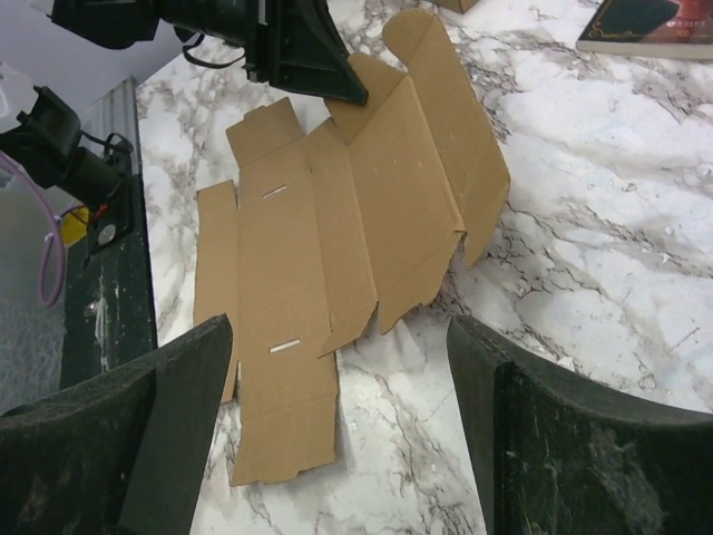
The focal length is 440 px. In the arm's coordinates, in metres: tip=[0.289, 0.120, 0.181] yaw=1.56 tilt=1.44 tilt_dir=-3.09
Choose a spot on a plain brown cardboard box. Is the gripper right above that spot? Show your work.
Plain brown cardboard box: pixel (352, 217)
Where the gripper would land: (451, 421)
Offset right in the image ≈ -0.063 m
Offset up in the image ≈ 0.175 m
Image right, in the arm's axes = (cos(yaw), sin(yaw)) = (cos(1.56), sin(1.56)) = (0.011, 1.000)
Image up, in the arm's axes = (-sin(yaw), cos(yaw)) = (-1.000, 0.011)
Move = offset right * image right + offset up * image up = -0.063 * (0.011, 1.000) + 0.175 * (-1.000, 0.011) = (-0.176, -0.061) m
New position = tip + move = (0.289, 0.120) + (-0.176, -0.061) = (0.113, 0.059) m
Length of the move = sqrt((-0.176)^2 + (-0.061)^2) = 0.186 m
Lined up (within 0.02 m)? 0.186 >= 0.02, so no
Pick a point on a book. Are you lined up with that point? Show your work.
Book: pixel (654, 28)
Where the gripper would land: (451, 421)
Offset right in the image ≈ 0.200 m
Offset up in the image ≈ 0.274 m
Image right, in the arm's axes = (cos(yaw), sin(yaw)) = (cos(1.56), sin(1.56)) = (0.011, 1.000)
Image up, in the arm's axes = (-sin(yaw), cos(yaw)) = (-1.000, 0.011)
Move = offset right * image right + offset up * image up = 0.200 * (0.011, 1.000) + 0.274 * (-1.000, 0.011) = (-0.272, 0.203) m
New position = tip + move = (0.289, 0.120) + (-0.272, 0.203) = (0.017, 0.323) m
Length of the move = sqrt((-0.272)^2 + 0.203^2) = 0.339 m
Lined up (within 0.02 m)? 0.339 >= 0.02, so no
